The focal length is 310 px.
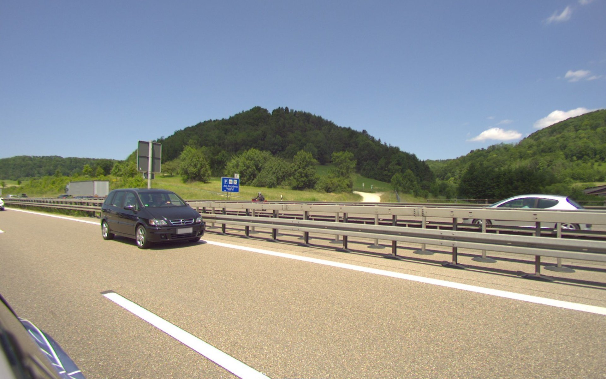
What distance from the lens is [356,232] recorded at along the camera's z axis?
7.47 metres

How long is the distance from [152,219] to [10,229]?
1066cm

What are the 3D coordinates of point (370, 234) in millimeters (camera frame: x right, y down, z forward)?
(1648, 1014, 7186)

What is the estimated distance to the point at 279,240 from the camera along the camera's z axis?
10.4 m

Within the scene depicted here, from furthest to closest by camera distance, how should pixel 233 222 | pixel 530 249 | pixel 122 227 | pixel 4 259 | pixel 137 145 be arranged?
1. pixel 137 145
2. pixel 233 222
3. pixel 122 227
4. pixel 4 259
5. pixel 530 249

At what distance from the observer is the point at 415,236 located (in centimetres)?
654

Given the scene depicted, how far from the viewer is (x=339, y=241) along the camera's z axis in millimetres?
9876

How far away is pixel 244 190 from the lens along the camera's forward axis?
77.7 metres

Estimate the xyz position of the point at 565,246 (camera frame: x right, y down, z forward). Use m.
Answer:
(4.23, 0.89, 4.99)

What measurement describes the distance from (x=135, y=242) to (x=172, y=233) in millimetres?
978

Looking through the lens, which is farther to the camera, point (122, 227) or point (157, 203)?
point (157, 203)

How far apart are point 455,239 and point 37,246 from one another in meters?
11.2

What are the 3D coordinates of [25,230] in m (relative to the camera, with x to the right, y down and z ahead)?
(-12.01, 1.78, 13.87)

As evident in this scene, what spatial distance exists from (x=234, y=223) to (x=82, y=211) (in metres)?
16.8

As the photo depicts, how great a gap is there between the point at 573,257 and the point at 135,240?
31.4 feet

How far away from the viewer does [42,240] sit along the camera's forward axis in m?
10.6

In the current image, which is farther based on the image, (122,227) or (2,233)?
(2,233)

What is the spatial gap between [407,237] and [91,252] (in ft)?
25.5

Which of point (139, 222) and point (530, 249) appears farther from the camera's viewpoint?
point (139, 222)

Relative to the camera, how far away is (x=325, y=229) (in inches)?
319

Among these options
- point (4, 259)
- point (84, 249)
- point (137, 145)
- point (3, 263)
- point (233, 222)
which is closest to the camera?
point (3, 263)

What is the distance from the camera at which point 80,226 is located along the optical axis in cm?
1505

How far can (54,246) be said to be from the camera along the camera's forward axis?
9.08m
